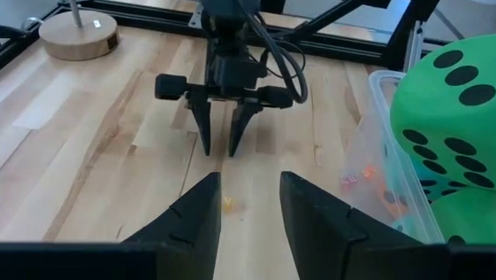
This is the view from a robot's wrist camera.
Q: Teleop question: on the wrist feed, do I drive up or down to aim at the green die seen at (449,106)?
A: up
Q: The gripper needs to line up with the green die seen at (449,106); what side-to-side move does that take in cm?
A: right: 12.7 cm
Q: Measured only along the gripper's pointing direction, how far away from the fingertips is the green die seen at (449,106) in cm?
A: 7.3 cm
